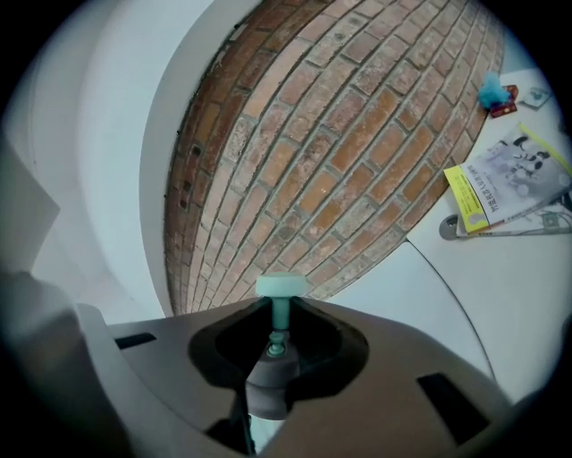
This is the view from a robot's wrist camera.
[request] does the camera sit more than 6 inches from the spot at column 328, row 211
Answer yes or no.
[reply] Yes
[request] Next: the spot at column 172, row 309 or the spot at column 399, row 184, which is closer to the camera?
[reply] The spot at column 399, row 184 is closest.
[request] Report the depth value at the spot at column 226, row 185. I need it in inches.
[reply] Maybe 13.9 inches.
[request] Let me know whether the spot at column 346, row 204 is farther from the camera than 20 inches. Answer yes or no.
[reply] No
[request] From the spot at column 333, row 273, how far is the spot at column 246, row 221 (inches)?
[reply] Approximately 12.4 inches.
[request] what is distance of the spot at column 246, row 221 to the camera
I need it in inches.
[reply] Roughly 15.4 inches from the viewpoint.
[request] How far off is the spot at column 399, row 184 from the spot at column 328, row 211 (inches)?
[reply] Straight line: 7.5 inches.
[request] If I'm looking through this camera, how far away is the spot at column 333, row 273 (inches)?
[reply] It's about 16.0 inches away.
